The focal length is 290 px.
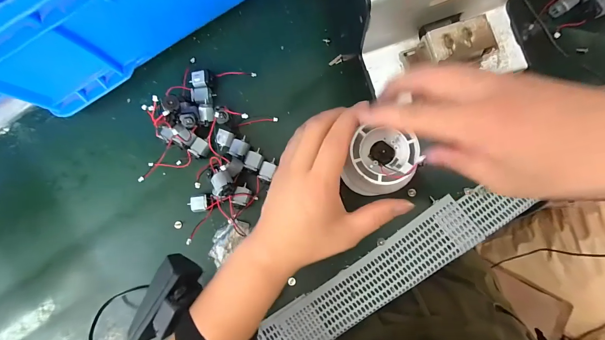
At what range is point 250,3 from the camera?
343mm

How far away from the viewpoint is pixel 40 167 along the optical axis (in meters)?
0.341

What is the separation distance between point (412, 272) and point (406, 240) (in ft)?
0.104

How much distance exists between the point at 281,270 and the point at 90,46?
0.921 ft

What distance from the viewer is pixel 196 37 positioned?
13.42 inches

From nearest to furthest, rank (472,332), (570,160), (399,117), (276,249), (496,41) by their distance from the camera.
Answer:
(570,160)
(399,117)
(276,249)
(496,41)
(472,332)

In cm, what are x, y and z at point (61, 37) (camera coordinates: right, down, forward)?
(-21.2, -11.7, 25.3)

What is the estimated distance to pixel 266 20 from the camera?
34.0cm

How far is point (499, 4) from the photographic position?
0.757 feet

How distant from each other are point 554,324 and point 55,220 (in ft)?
3.501

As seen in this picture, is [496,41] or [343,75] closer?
[496,41]

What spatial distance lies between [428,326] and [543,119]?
251 millimetres

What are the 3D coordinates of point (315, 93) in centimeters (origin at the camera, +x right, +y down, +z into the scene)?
(1.5, -8.7, 32.6)

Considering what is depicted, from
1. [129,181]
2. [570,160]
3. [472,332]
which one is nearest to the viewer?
[570,160]

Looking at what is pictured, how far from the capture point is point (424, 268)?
29.1 centimetres

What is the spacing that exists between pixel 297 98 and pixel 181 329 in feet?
0.814

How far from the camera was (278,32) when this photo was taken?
337 mm

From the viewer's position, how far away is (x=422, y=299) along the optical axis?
32.5 centimetres

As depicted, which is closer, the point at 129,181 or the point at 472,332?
the point at 472,332

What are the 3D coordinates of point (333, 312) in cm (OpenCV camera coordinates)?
(3.2, 14.8, 29.7)

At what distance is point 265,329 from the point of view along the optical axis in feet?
0.993

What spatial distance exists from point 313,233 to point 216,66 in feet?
0.769

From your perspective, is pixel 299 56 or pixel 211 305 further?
pixel 299 56
